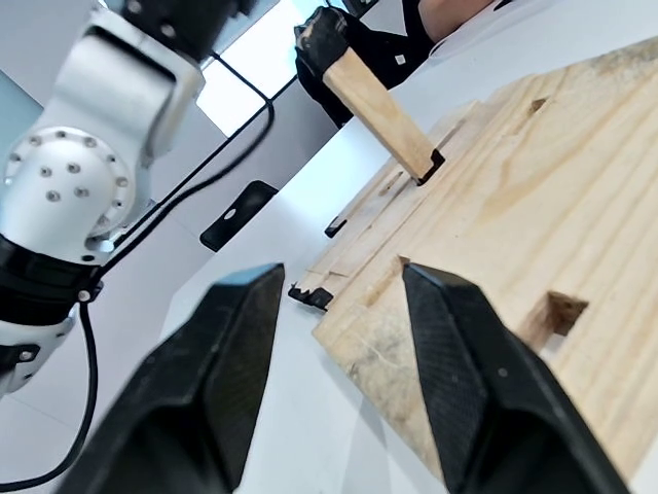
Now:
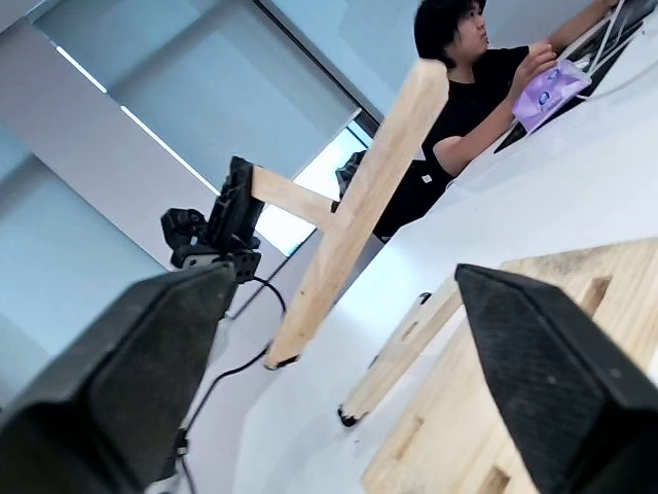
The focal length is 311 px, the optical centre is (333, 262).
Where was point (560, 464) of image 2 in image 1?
on the gripper
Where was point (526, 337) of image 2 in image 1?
on the gripper
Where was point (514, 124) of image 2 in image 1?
out of view
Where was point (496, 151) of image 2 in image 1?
[496, 8]
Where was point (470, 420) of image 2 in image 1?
[490, 246]
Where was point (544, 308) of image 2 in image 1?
on the gripper
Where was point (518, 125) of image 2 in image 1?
out of view
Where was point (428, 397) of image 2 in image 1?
[416, 235]
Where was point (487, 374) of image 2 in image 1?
on the gripper
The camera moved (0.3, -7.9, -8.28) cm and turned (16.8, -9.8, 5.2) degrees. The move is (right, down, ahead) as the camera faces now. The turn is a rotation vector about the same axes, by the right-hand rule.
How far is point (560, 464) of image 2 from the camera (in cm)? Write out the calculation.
Same point in image 1: it moves with the camera, so can't triangulate
Depth by eye ≈ 5.8 cm
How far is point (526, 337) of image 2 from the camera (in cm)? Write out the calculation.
Same point in image 1: it moves with the camera, so can't triangulate
Depth by eye ≈ 6.5 cm
